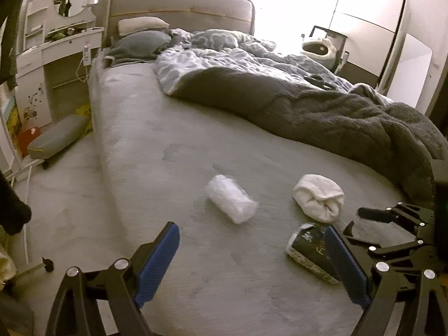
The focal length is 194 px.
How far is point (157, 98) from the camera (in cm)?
44.0
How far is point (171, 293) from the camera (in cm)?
15.7
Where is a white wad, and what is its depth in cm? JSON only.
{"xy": [318, 196], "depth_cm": 24.0}
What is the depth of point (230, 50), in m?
1.157
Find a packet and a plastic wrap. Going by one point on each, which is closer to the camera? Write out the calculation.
Packet: at (307, 249), depth ≈ 18.6 cm
Plastic wrap: at (231, 197), depth ≈ 21.6 cm
Compare the depths: 18.6 < 21.6
Closer: packet
